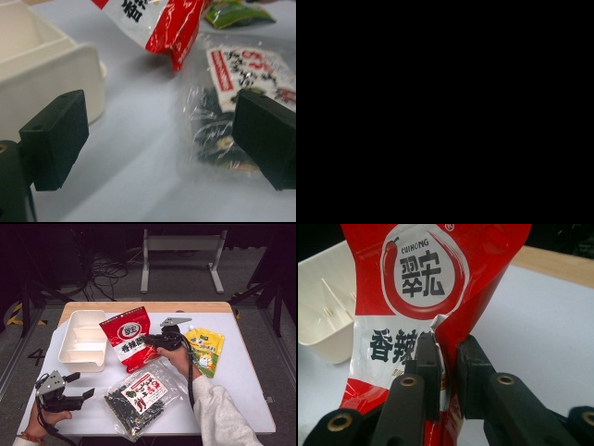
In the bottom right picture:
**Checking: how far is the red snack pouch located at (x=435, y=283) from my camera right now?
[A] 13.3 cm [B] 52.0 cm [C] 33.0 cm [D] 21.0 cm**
A

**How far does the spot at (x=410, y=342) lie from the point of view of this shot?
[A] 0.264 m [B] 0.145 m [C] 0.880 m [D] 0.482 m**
B

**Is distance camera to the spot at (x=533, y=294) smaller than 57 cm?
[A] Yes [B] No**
A

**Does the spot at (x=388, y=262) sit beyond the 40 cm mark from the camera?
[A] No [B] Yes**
A

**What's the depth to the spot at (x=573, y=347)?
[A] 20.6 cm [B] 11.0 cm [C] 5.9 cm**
A

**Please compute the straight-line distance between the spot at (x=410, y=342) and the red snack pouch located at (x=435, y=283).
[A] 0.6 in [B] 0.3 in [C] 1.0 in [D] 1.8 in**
D

